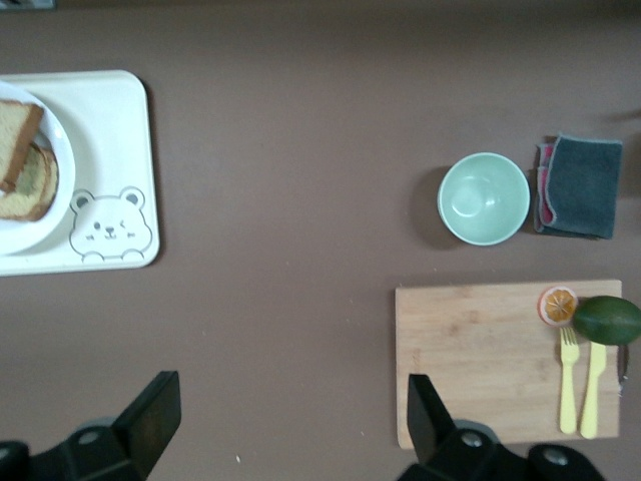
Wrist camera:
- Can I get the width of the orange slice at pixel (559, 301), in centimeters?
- 5.2 centimetres.
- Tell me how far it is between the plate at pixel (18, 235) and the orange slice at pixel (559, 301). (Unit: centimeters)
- 77.0 centimetres.
